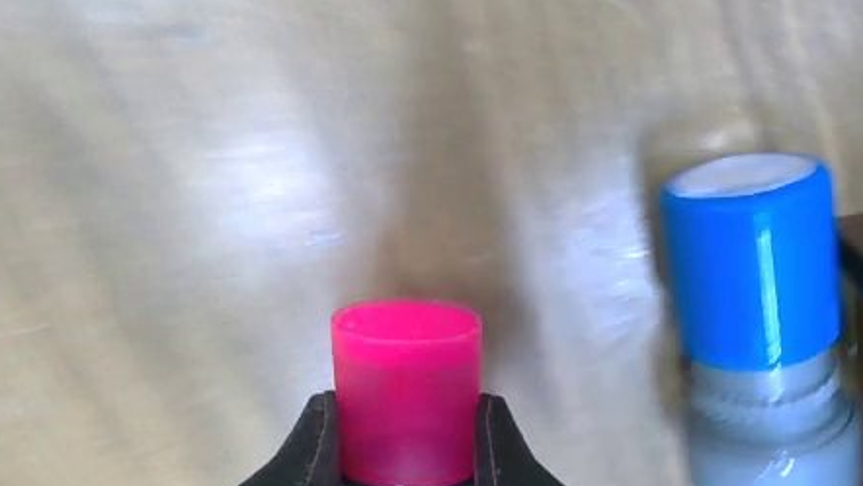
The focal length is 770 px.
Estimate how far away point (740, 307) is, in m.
0.127
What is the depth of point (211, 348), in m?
0.164
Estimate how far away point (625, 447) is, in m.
0.173
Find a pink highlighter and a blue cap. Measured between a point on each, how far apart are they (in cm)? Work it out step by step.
Pink highlighter: pixel (405, 352), depth ≈ 12.3 cm
Blue cap: pixel (750, 219), depth ≈ 12.1 cm
Offset in the image plane ≈ 5.9 cm
Depth offset = 12.3 − 12.1 = 0.2 cm
Distance = √(offset in the image plane² + depth offset²) = √(5.9² + 0.2²) = 5.9 cm
